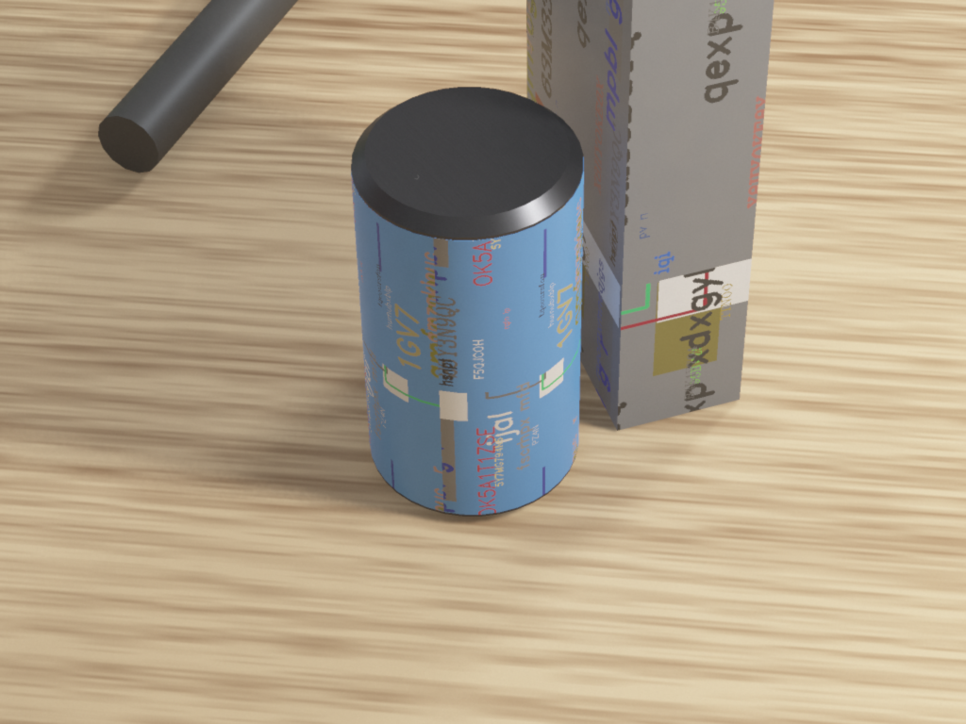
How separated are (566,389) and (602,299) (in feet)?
0.13

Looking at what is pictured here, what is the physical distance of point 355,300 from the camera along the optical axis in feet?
2.66

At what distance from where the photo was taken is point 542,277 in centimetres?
67.5

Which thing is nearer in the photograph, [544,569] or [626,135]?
[626,135]

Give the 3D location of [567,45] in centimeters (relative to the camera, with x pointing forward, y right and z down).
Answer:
(71.6, 2.5, -9.5)

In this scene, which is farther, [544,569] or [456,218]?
[544,569]

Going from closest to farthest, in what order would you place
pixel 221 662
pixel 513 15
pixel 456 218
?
pixel 456 218 < pixel 221 662 < pixel 513 15

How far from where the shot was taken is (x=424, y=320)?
679 millimetres

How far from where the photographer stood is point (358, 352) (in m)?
0.79

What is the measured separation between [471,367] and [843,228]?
199 millimetres

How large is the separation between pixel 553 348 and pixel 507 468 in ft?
0.15

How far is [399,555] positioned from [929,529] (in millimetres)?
162

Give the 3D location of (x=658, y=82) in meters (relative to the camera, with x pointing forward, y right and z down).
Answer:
(0.669, 0.049, -0.078)

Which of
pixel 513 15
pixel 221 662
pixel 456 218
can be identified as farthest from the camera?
pixel 513 15

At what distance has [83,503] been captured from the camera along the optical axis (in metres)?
0.74

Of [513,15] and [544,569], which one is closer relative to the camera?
[544,569]

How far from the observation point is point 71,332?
0.80 meters

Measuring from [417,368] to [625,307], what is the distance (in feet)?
0.24

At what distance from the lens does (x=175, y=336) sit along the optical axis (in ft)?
2.62

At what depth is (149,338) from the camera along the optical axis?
2.619 ft

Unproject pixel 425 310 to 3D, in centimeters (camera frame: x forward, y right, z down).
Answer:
(67.6, -1.6, -1.5)

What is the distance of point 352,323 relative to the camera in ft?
2.63

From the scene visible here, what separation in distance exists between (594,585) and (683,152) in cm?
13.3
